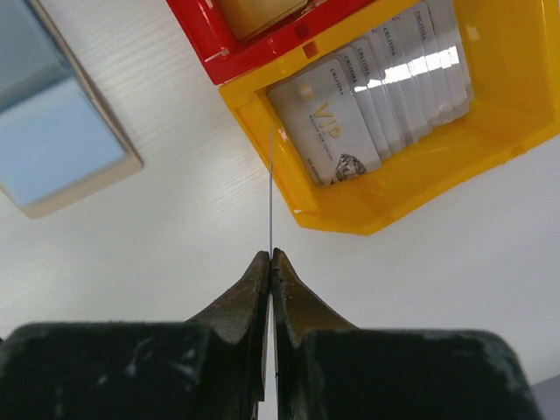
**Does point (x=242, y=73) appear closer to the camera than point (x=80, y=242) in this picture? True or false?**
true

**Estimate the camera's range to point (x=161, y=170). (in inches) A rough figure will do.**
11

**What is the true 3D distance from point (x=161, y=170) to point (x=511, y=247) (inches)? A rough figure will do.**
13

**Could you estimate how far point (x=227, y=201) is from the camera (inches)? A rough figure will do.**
11

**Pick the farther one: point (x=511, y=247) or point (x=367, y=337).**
point (x=511, y=247)

